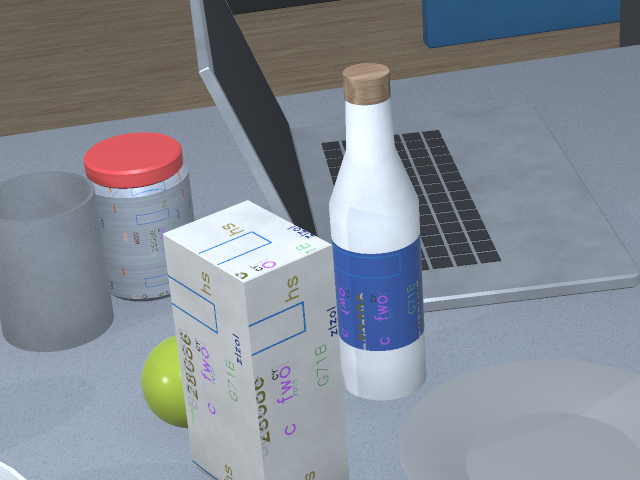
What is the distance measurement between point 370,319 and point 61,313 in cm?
24.9

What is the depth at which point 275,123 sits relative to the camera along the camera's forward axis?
1.32m

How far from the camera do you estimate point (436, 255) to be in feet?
3.96

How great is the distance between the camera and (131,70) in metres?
3.59

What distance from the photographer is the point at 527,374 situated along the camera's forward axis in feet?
3.41

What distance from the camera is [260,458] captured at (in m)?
0.92

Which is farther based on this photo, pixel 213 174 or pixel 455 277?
pixel 213 174

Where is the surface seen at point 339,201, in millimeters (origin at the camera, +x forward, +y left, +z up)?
(999, -13, 25)

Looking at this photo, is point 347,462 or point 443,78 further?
point 443,78

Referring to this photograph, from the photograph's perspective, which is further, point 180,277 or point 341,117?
point 341,117

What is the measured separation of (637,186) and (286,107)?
1.264ft

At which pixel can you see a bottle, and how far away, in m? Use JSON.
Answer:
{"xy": [376, 248], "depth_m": 0.998}

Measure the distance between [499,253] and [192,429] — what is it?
1.100ft

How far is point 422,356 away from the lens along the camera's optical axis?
105.7 cm

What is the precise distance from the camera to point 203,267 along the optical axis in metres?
0.89

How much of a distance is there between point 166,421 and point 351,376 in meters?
0.13

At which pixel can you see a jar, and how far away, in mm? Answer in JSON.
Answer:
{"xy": [139, 208], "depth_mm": 1156}

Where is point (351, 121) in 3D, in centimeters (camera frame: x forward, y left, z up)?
(97.8, -2.0, 7.6)

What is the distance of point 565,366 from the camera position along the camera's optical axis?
1041 mm
